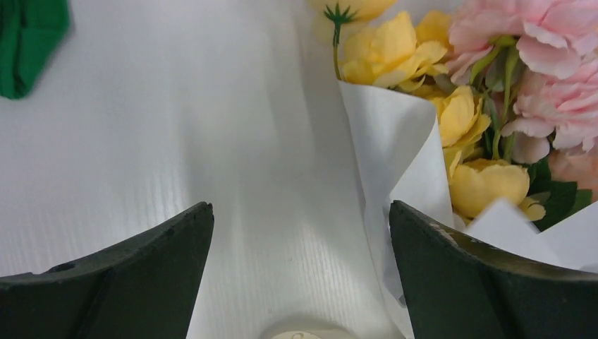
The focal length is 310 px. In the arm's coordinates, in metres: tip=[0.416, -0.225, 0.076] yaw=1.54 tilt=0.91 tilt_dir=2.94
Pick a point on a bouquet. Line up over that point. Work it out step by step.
Bouquet: at (436, 159)
Going straight down, the gripper lands at: (280, 198)
Error right in the image ≈ 0.065 m
Error up in the image ≈ 0.024 m
Image right, in the arm's axes = (cos(yaw), sin(yaw)) = (cos(1.54), sin(1.54)) = (0.031, 1.000)
Image up, in the arm's axes = (-sin(yaw), cos(yaw)) = (-1.000, 0.031)
Move = error right * image right + error up * image up = 0.065 * (0.031, 1.000) + 0.024 * (-1.000, 0.031) = (-0.022, 0.066) m
New position = tip + move = (0.416, -0.225) + (-0.022, 0.066) = (0.394, -0.159) m
Distance to move = sqrt((-0.022)^2 + 0.066^2) = 0.070 m
Already lined up (within 0.02 m)? 0.070 >= 0.02, so no
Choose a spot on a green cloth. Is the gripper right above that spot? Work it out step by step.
Green cloth: at (34, 19)
Going straight down, the gripper lands at: (280, 198)
Error right in the image ≈ -0.141 m
Error up in the image ≈ 0.105 m
Image right, in the arm's axes = (cos(yaw), sin(yaw)) = (cos(1.54), sin(1.54)) = (0.031, 1.000)
Image up, in the arm's axes = (-sin(yaw), cos(yaw)) = (-1.000, 0.031)
Move = error right * image right + error up * image up = -0.141 * (0.031, 1.000) + 0.105 * (-1.000, 0.031) = (-0.109, -0.138) m
New position = tip + move = (0.416, -0.225) + (-0.109, -0.138) = (0.307, -0.363) m
Distance to move = sqrt((-0.109)^2 + (-0.138)^2) = 0.176 m
Lined up (within 0.02 m)? 0.176 >= 0.02, so no
